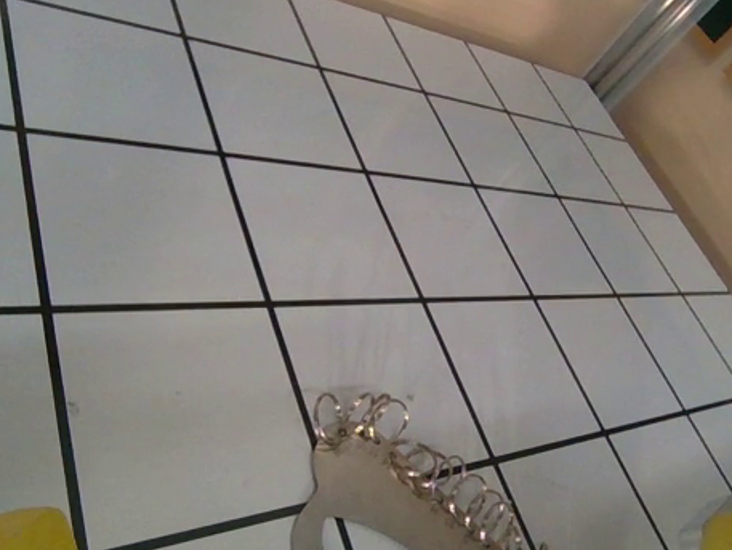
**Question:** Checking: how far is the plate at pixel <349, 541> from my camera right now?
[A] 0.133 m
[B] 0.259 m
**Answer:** B

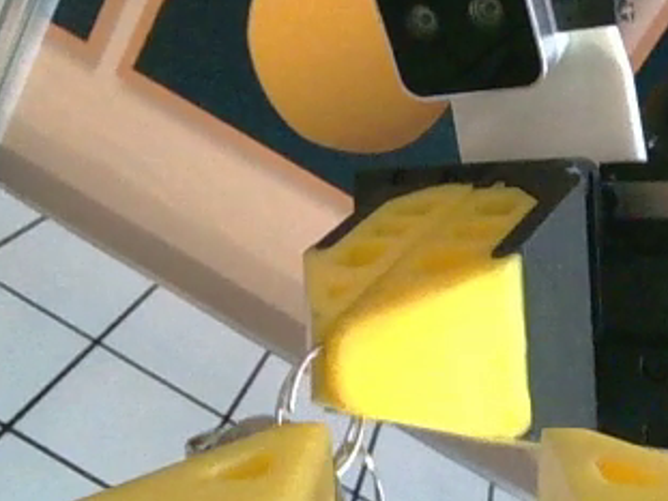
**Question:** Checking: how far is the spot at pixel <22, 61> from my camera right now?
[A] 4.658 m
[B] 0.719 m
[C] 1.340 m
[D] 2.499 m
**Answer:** B

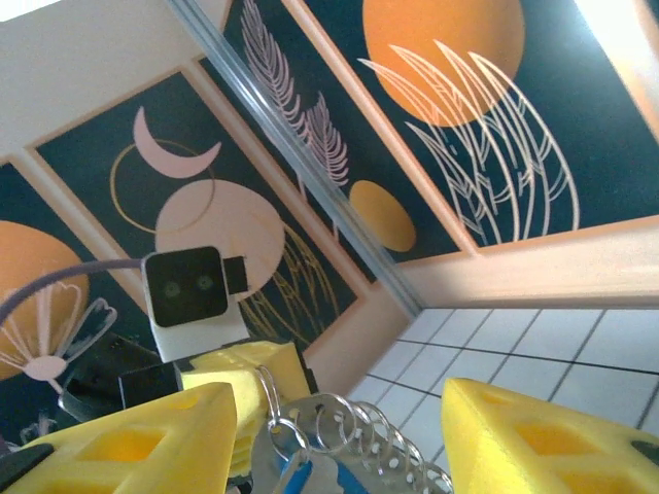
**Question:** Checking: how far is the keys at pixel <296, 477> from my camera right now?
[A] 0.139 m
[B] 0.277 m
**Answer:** A

